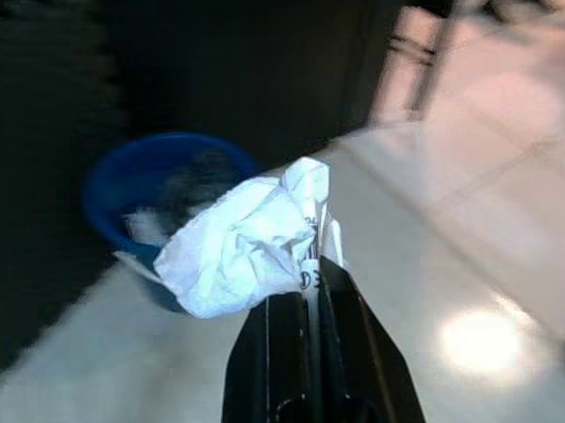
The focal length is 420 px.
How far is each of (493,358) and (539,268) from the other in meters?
0.279

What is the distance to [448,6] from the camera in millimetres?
1027

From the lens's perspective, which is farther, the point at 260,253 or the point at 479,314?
the point at 479,314

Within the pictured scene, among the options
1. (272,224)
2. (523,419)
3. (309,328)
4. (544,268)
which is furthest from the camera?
(544,268)

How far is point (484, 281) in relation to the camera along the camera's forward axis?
95.0 centimetres

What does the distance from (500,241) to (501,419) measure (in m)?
0.414

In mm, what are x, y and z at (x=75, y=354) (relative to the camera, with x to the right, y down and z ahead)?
(-397, 275, 793)

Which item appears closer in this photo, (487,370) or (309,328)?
(309,328)

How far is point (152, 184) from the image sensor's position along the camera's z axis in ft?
2.802

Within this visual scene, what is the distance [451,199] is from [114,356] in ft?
2.878

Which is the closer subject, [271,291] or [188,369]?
[271,291]

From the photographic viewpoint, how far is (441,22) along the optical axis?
1.061m

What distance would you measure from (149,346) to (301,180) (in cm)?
81.1

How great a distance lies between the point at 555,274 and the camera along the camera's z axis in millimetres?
980

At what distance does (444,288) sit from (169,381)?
0.604 m

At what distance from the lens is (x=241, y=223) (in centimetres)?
10.2

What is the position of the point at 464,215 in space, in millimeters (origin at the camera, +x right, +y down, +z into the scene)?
(456, 9, 1072)

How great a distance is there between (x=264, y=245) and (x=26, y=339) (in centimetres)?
89.6

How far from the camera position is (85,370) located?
0.781 meters

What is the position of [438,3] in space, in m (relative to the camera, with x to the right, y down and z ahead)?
(0.379, -0.506, 1.038)

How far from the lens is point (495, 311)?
90.5cm

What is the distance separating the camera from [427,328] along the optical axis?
86.3 centimetres

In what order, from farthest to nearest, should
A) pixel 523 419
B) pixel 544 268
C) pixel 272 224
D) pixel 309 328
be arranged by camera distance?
pixel 544 268
pixel 523 419
pixel 272 224
pixel 309 328
